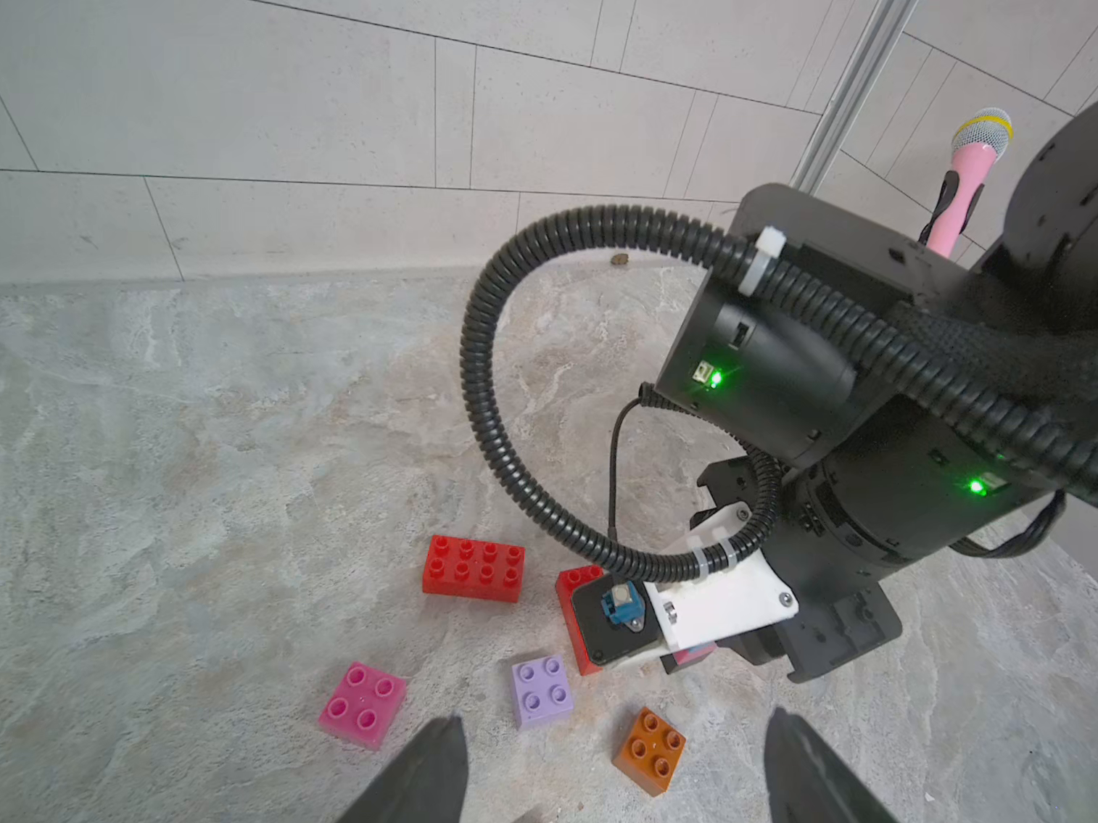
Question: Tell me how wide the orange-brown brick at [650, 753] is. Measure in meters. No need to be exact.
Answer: 0.03 meters

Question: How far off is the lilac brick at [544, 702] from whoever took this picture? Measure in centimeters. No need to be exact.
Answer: 28 centimeters

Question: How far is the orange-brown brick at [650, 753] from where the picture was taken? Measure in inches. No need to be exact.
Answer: 11 inches

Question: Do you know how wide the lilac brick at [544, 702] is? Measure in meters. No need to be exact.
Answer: 0.03 meters

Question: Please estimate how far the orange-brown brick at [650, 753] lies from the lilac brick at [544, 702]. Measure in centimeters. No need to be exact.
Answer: 7 centimeters

